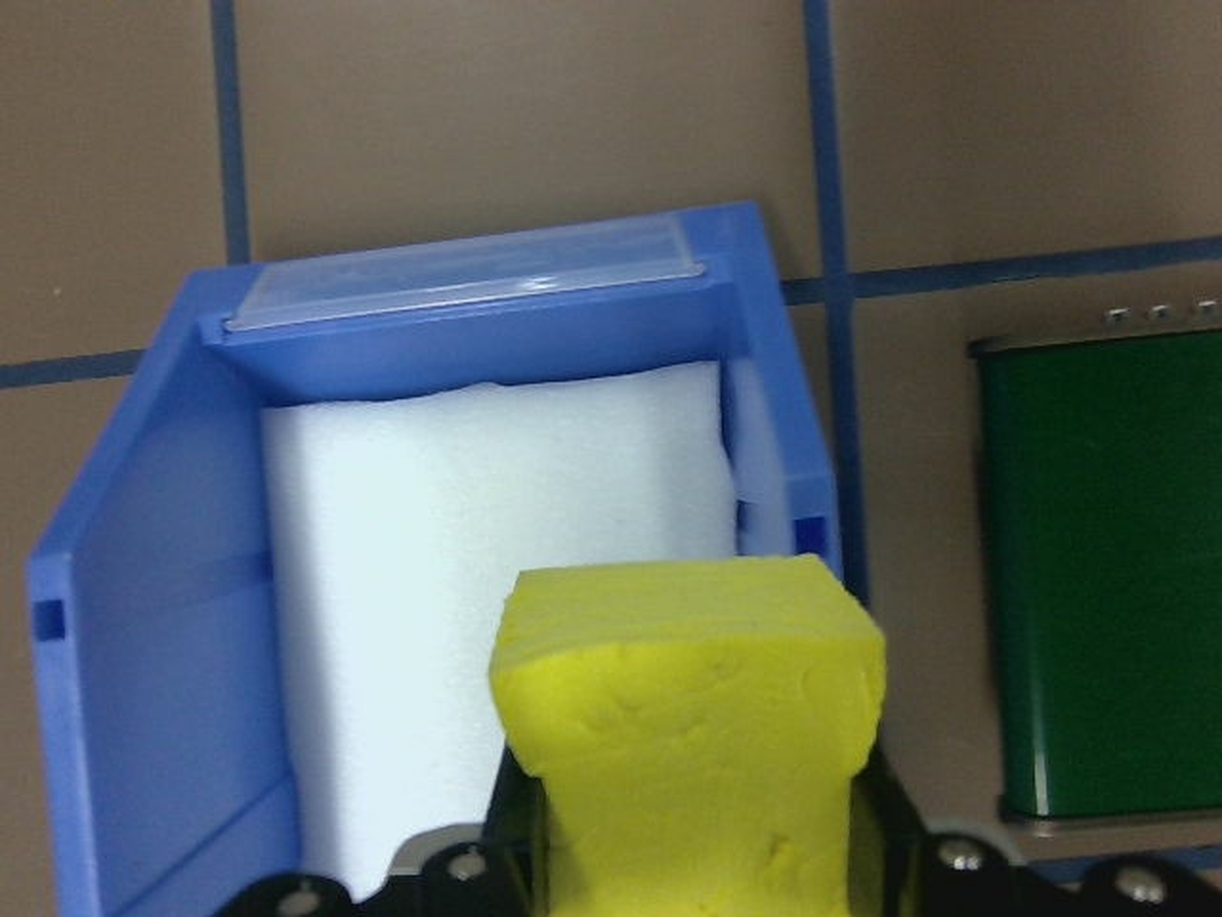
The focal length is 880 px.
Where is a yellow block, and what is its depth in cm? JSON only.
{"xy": [690, 705], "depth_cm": 12.9}
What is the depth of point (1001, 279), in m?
0.339
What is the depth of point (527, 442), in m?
0.319
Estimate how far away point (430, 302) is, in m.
0.284
